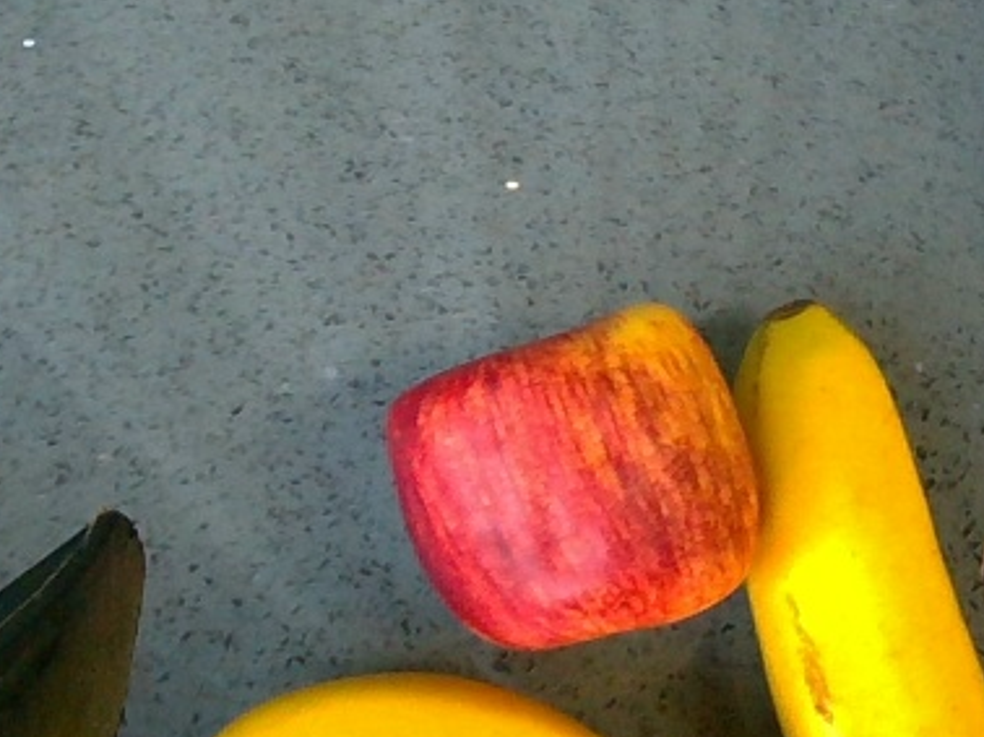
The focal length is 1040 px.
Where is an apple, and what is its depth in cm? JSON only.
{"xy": [574, 472], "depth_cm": 18.1}
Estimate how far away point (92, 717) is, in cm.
8.9
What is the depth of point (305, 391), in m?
0.27
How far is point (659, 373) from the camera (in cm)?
18.9
